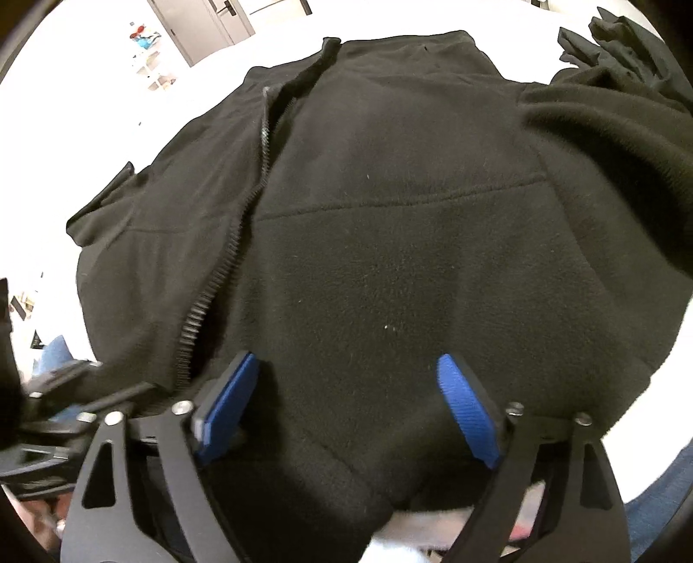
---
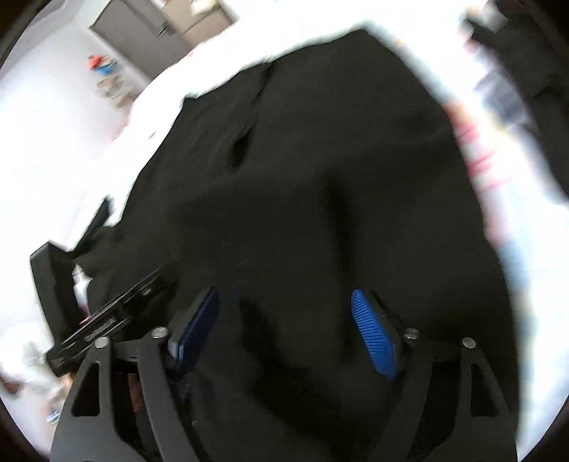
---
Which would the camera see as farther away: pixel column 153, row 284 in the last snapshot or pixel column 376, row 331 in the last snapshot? pixel column 153, row 284 in the last snapshot
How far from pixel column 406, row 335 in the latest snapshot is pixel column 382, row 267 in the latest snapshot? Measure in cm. around 7 cm
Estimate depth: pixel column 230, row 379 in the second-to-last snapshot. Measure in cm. around 9 cm
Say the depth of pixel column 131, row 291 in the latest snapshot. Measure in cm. around 16 cm
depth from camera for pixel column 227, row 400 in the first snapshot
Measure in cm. around 8 cm
